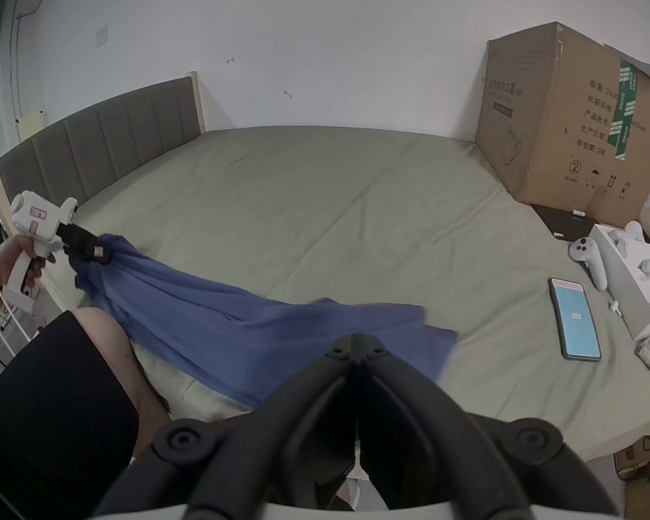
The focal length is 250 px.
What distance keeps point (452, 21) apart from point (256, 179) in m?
1.041

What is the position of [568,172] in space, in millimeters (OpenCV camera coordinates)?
(639, -215, 419)

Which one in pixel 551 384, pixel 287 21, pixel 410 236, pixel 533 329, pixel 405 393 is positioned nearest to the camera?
pixel 405 393

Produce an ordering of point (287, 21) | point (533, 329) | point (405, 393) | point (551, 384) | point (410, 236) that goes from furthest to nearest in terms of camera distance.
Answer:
point (287, 21), point (410, 236), point (533, 329), point (551, 384), point (405, 393)

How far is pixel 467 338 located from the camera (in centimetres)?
28.4

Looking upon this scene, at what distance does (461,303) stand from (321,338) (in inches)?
8.02

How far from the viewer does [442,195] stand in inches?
21.77

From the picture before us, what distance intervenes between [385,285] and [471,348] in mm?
152

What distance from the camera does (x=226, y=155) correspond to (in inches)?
33.64

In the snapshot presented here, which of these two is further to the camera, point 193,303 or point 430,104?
point 430,104

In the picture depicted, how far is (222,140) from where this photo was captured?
3.398ft

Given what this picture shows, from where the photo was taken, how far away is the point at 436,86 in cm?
85.3

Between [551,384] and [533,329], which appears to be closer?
[551,384]

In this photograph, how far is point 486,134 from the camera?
0.782 m

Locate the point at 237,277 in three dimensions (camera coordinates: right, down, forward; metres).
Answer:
(-0.140, 0.029, 0.389)

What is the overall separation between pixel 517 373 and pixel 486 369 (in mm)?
46

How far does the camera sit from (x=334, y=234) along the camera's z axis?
457mm

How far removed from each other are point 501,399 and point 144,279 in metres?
0.557

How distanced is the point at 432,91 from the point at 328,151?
59.8 cm

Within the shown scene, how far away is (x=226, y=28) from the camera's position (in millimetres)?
872

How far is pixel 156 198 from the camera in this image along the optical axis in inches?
24.78

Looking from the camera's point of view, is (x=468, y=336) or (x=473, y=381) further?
(x=468, y=336)

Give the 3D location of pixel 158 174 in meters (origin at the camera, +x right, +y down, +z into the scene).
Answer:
(-0.643, -0.302, 0.793)
